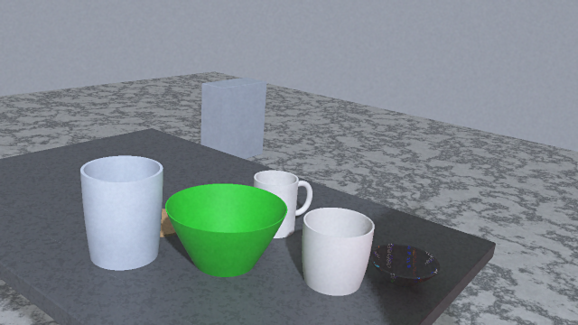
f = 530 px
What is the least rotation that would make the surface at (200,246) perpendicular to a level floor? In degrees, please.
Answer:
25
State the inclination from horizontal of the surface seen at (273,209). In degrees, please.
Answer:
67
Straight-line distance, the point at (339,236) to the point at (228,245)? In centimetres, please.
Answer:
14.4
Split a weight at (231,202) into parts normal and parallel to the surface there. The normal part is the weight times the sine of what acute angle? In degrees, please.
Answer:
24
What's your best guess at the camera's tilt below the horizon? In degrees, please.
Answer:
19
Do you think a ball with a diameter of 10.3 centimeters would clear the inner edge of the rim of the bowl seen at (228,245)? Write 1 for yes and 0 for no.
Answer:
1
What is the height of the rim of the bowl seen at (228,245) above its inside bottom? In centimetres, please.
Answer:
8.8
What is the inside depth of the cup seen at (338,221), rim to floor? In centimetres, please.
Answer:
8.5
